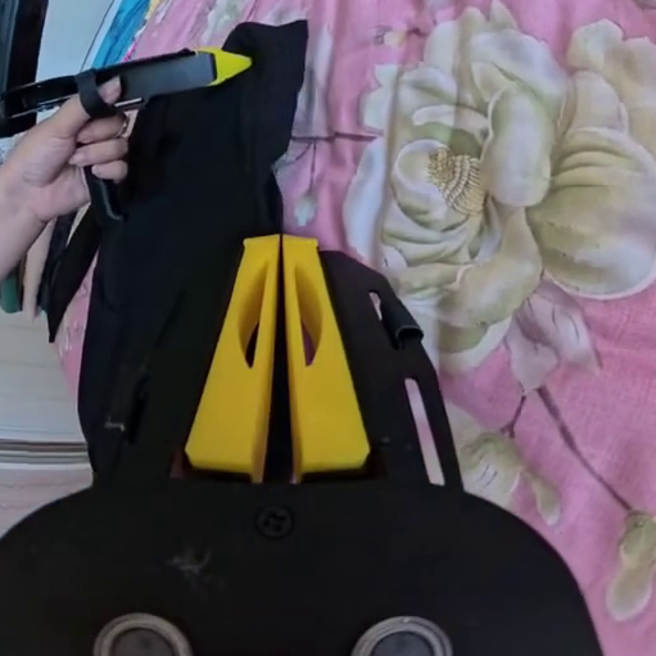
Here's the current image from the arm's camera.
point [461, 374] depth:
6.5in
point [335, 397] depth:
3.0in
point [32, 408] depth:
56.5in
